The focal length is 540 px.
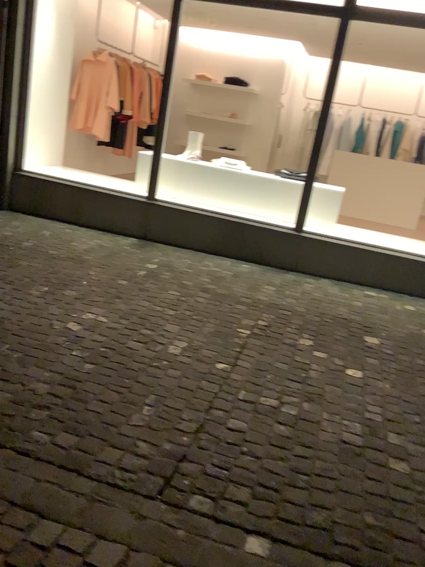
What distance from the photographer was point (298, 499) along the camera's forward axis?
212cm

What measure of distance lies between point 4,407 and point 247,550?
3.98 feet

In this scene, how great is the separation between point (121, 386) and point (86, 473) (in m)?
0.67

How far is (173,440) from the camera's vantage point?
7.68 ft

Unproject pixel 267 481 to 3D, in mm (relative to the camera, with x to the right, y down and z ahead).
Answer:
(220, 789, 2188)

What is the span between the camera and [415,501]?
2199mm

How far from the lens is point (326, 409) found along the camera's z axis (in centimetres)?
279

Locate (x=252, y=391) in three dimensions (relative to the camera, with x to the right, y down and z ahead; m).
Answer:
(0.21, 0.57, 2.86)

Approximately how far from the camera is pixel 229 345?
336 cm

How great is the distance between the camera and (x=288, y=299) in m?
4.35

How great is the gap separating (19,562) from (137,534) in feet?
1.24

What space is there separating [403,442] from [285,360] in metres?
0.88

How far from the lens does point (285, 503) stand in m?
2.08

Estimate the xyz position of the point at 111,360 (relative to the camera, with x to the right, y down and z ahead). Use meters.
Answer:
(-0.54, 0.42, 2.92)

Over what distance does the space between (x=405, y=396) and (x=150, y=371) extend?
1.43 meters

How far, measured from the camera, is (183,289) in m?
4.19

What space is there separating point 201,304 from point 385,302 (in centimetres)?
174

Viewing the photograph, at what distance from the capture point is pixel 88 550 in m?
1.72
